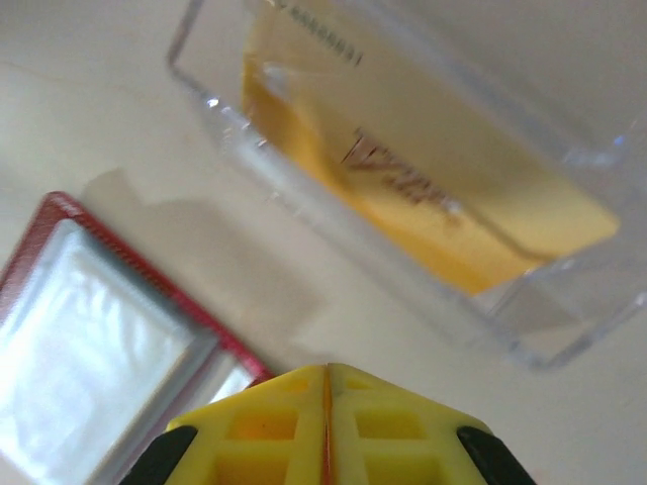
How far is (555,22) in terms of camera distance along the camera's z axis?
10.6cm

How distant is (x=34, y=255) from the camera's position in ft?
0.484

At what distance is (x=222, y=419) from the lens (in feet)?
0.215

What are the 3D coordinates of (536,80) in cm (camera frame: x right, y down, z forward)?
(6.0, -4.5, 10.9)

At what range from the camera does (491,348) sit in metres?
0.122

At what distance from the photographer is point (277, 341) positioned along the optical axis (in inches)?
5.40

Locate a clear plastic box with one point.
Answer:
[566,304]

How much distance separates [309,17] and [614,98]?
0.087 m

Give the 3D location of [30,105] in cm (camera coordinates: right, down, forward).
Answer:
(-10.7, -5.1, 14.5)

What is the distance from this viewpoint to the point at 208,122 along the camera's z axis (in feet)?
0.431

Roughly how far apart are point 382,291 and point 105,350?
0.326 feet

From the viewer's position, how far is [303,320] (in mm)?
134

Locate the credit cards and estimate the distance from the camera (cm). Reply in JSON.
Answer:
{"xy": [404, 172], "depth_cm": 8.7}

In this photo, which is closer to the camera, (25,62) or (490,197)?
(490,197)

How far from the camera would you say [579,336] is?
4.58 inches

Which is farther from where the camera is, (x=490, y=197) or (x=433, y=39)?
(x=433, y=39)

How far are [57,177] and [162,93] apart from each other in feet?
0.176

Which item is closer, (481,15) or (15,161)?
(481,15)

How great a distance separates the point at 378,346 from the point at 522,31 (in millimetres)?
101
